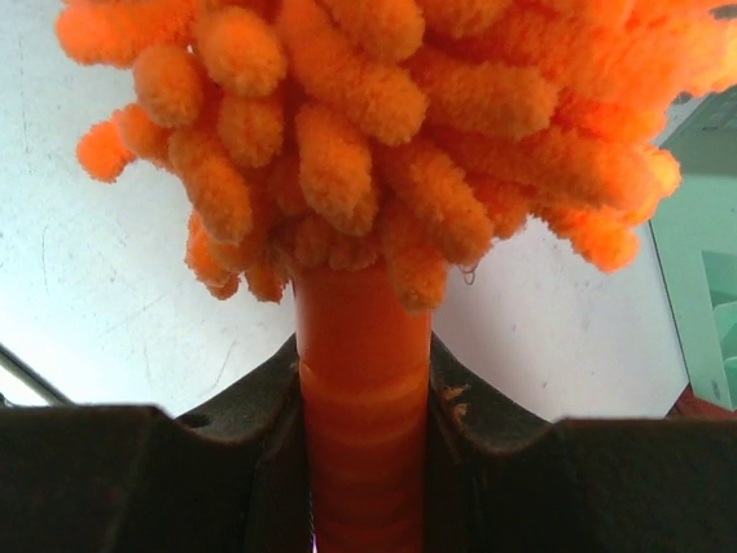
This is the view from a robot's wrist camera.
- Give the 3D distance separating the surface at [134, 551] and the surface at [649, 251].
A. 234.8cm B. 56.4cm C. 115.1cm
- B
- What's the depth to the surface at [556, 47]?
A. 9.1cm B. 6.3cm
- B
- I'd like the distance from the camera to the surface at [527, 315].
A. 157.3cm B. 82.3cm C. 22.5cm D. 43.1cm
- D
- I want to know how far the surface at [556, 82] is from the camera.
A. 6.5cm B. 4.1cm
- A
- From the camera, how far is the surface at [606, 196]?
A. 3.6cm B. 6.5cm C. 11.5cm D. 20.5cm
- B
